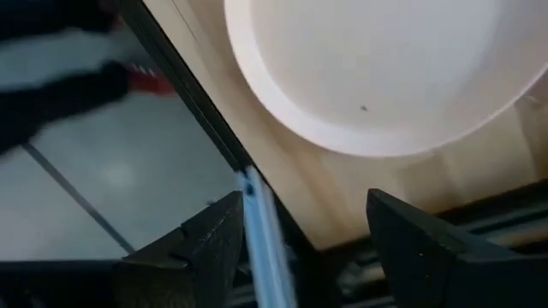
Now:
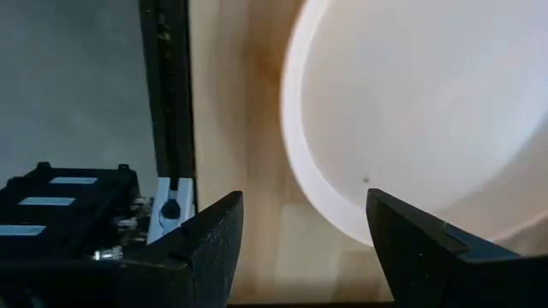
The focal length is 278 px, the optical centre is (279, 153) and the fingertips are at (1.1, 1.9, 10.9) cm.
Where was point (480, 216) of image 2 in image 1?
[494, 86]
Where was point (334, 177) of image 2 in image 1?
[339, 118]
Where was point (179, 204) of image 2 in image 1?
[252, 185]
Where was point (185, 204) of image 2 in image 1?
[255, 184]
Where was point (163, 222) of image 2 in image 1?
[249, 200]
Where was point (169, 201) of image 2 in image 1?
[247, 185]
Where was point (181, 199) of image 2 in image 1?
[252, 181]
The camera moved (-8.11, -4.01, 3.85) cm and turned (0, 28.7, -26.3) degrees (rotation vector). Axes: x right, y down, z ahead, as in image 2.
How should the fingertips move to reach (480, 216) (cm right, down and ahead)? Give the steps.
Match in image 1: (494, 86)
Lens distortion: small
Without the rotation = (494, 86) rotated by (0, -28.7, 26.3) degrees = (332, 153)
Shift in x = 332 − 480 = -148 px
Pixels from centre = 332 − 279 = 53 px
Depth = (focal length × move right − pixels from centre × move ahead) / shift = (278 × (-8.11) − 53 × 3.85) / (-148) = (-2254.58 − 204.05) / (-148) = -2458.63 / (-148) = 16.6 cm
Right of the camera ≈ 12.2 cm
Down from the camera ≈ 3.8 cm
From the fingertips = (right, down, depth) − fingertips = (12.2, 3.8, 16.6) − (1.1, 1.9, 10.9) = (11.1, 1.9, 5.7) cm
Is that point where the fingertips would close? no
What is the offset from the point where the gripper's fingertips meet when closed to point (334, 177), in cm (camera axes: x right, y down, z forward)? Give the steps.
Match in image 1: (339, 118)
Lens distortion: small
Without the rotation = (339, 118) rotated by (0, -28.7, 26.3) degrees = (211, 116)
Shift in x = 211 − 334 = -123 px
Pixels from centre = 211 − 279 = -68 px
Depth = (focal length × move right − pixels from centre × move ahead) / shift = (278 × (-8.11) − (-68) × 3.85) / (-123) = (-2254.58 − (-261.8)) / (-123) = -1992.78 / (-123) = 16.2 cm
Right of the camera = (x − centre x) × depth / focal length = (334 − 279) × 16.2 / 278 = 3.2 cm
Down from the camera = (y − centre y) × depth / focal length = (177 − 153) × 16.2 / 278 = 1.4 cm
From the fingertips = (right, down, depth) − fingertips = (3.2, 1.4, 16.2) − (1.1, 1.9, 10.9) = (2.1, -0.5, 5.3) cm
Is that point where the fingertips would close? no
